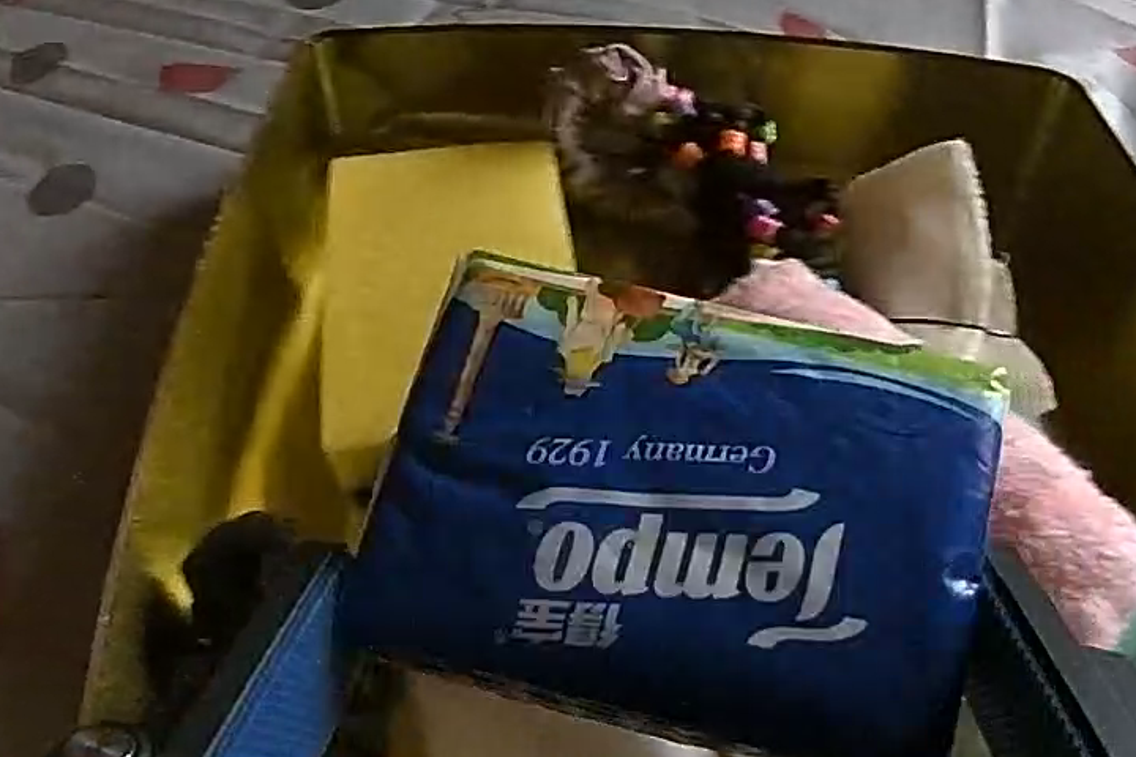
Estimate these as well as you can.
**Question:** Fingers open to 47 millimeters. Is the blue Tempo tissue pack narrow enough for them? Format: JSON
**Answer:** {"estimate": false}

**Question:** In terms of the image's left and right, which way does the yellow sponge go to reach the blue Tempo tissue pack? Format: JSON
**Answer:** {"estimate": "right"}

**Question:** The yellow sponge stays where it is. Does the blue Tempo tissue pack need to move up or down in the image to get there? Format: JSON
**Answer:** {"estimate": "up"}

